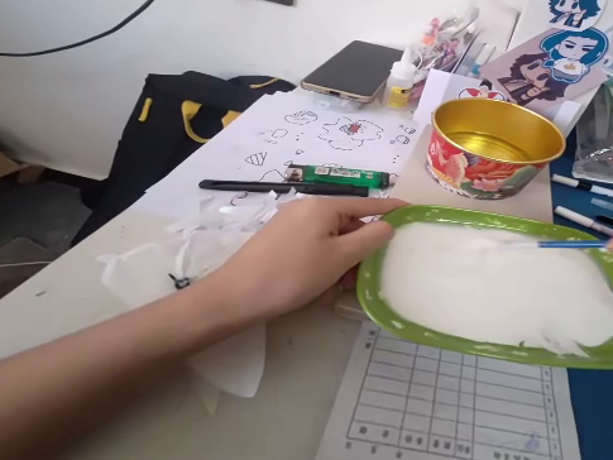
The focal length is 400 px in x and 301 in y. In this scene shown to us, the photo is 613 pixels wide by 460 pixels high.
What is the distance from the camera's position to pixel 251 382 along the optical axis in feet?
0.770

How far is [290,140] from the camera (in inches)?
15.33

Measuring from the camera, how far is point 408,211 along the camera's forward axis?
28.4 centimetres

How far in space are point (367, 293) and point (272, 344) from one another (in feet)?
0.217

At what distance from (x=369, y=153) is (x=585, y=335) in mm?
254

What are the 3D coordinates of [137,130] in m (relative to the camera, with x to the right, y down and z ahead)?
(-0.284, -0.231, 0.764)

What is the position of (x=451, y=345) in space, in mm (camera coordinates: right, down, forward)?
(76, 79, 227)

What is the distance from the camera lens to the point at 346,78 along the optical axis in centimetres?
43.6

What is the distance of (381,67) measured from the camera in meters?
0.452

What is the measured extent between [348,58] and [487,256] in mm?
355

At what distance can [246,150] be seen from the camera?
0.381 meters

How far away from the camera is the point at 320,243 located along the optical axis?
0.228 m

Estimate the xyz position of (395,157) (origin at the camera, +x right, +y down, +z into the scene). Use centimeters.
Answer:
(8.0, -8.7, 37.4)

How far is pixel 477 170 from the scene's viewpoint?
0.272 m

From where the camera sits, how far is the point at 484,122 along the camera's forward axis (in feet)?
1.003
